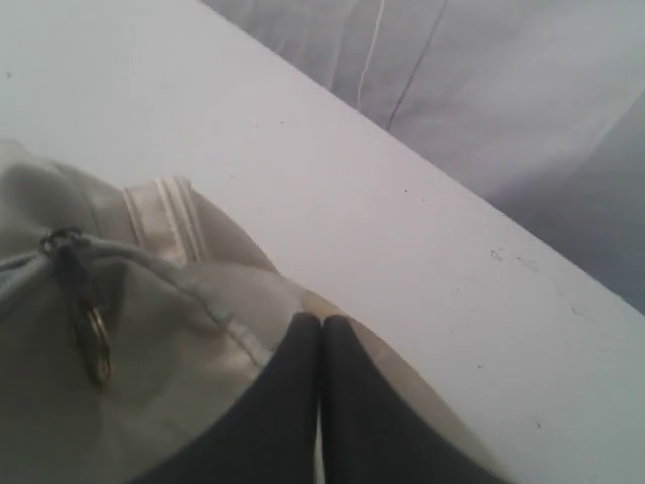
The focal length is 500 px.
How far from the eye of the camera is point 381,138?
0.42 m

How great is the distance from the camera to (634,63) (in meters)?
0.35

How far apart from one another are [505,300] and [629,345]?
0.306ft

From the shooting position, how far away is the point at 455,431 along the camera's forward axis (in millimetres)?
301

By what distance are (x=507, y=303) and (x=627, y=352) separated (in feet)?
0.30

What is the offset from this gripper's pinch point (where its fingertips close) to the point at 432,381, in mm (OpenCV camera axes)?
(71, 71, 198)

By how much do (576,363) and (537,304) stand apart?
46 millimetres

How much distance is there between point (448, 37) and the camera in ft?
1.44

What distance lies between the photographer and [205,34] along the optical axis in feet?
1.49

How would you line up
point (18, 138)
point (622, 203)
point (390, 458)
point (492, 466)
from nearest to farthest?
point (390, 458) → point (492, 466) → point (18, 138) → point (622, 203)

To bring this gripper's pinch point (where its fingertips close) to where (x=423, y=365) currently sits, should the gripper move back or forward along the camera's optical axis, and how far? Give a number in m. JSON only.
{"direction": "forward", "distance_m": 0.203}

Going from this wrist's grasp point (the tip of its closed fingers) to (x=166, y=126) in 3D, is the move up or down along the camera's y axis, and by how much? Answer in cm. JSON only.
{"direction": "up", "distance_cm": 10.5}

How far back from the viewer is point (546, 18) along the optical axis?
14.81 inches

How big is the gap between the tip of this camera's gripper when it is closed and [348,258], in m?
0.23

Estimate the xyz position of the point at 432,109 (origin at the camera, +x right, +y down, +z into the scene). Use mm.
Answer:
(111, -111, 499)

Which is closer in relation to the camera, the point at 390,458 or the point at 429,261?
the point at 390,458

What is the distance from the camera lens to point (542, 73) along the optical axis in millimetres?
405

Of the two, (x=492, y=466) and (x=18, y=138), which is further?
(x=18, y=138)

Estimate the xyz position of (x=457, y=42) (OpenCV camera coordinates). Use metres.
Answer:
(0.119, -0.156, 0.438)

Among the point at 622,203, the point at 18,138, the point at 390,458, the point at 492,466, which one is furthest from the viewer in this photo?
the point at 622,203

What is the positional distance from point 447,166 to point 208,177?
0.27 metres

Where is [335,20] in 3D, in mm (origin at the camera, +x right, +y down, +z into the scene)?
(14, -204, 509)

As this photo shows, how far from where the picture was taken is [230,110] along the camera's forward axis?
1.346ft

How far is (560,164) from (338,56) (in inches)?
9.78

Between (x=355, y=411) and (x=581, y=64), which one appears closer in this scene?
(x=355, y=411)

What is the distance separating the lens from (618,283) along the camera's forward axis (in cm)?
47.7

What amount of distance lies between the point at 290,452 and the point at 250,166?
33.0 centimetres
